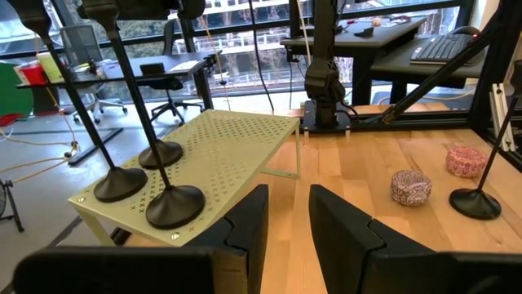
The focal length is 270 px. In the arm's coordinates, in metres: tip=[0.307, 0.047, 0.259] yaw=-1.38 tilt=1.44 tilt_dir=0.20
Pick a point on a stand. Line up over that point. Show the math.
Stand: pixel (176, 205)
Spot straight below the gripper: below the image
Gap right in the image ≈ -0.120 m
Gap up in the image ≈ 0.146 m
Image right, in the arm's axes = (cos(yaw), sin(yaw)) = (cos(-1.38), sin(-1.38)) = (0.190, -0.982)
Image up, in the arm's axes = (-sin(yaw), cos(yaw)) = (0.982, 0.190)
Move = gap right * image right + gap up * image up = -0.120 * (0.190, -0.982) + 0.146 * (0.982, 0.190) = (0.121, 0.146) m
New position = tip + move = (0.307, 0.047) + (0.121, 0.146) = (0.428, 0.193) m
Distance to move = sqrt(0.121^2 + 0.146^2) = 0.190 m
Lined up already (within 0.02 m)? 0.190 >= 0.02, so no
